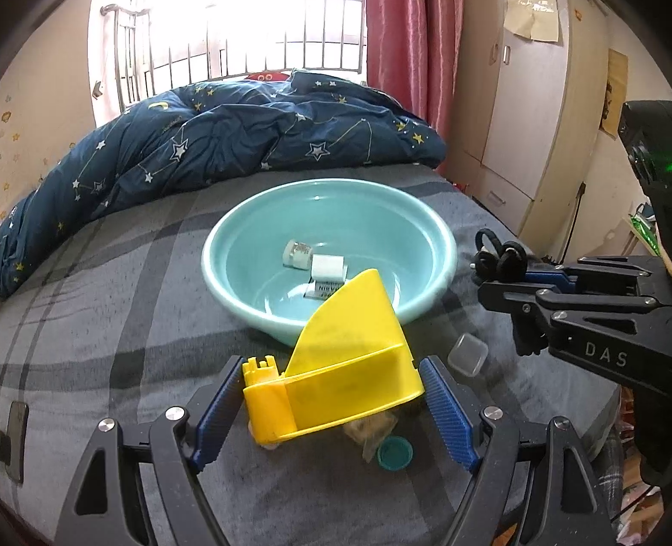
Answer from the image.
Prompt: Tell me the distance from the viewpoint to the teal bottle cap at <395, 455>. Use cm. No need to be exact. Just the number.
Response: 18

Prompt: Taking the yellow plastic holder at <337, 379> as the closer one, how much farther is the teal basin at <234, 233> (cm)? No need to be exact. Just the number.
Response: 20

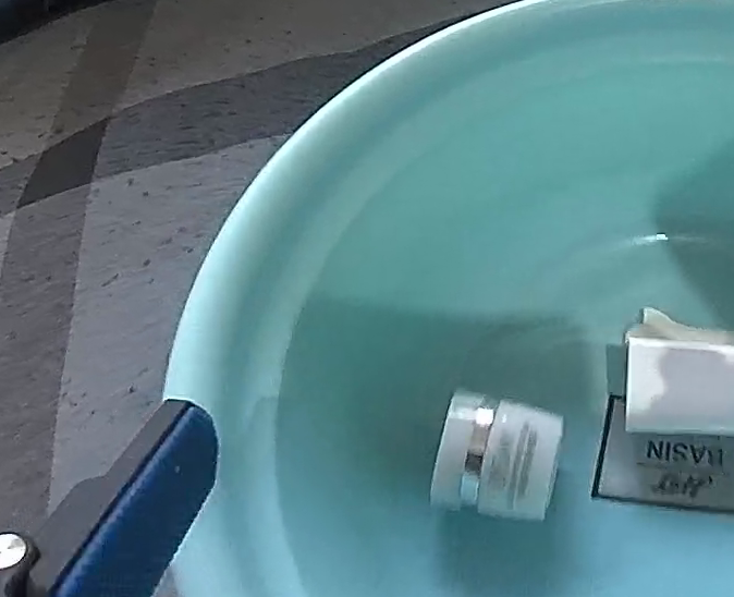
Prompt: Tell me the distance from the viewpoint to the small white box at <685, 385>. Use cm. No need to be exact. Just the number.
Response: 19

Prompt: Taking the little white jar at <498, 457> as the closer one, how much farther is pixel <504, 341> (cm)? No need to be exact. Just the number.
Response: 4

